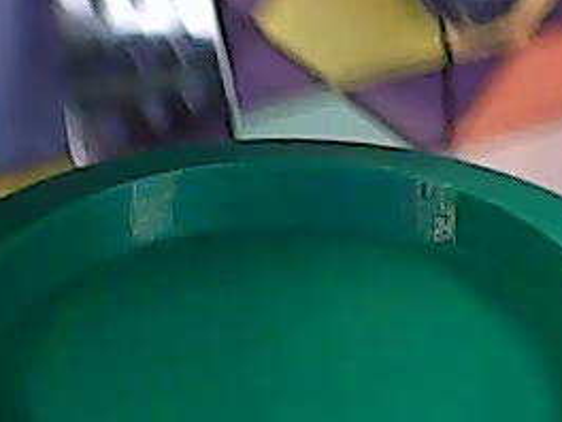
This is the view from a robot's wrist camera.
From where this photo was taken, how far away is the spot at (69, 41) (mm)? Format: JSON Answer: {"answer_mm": 312}
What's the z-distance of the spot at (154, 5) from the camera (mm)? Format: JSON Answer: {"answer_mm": 315}
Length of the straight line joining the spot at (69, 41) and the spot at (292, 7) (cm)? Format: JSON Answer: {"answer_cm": 5.8}
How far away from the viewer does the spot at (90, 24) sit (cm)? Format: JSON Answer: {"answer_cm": 31.0}
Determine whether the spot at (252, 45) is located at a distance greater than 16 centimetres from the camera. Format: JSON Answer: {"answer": true}
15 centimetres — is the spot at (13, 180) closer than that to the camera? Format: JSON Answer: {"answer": false}
